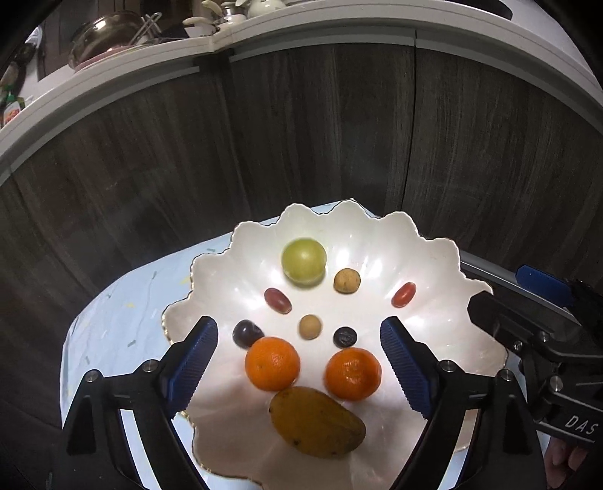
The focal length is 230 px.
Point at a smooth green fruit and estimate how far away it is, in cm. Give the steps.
Position in the image: (304, 256)
Opposite edges: (304, 238), (304, 286)
Size in the image = 286 - 238 = 48 px
True size: about 5.1 cm
Distance from the camera = focal length * true size / size in the image = 230 * 5.1 / 48 = 24.4 cm
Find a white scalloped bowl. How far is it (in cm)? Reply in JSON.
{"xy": [235, 441], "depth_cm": 12.5}
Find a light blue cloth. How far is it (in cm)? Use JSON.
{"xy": [118, 332], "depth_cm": 23.0}
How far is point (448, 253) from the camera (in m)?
0.198
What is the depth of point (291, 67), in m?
0.289
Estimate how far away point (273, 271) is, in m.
0.258
